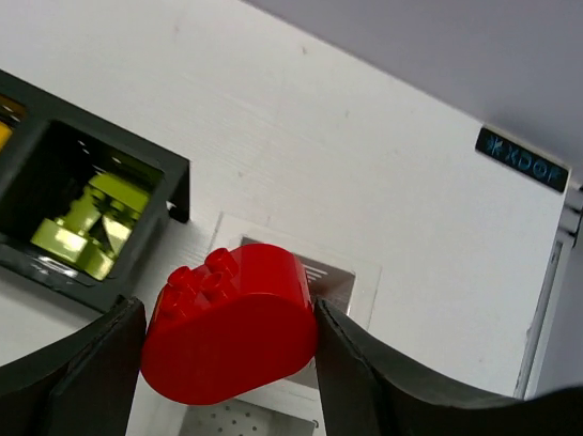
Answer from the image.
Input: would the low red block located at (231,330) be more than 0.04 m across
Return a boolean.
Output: True
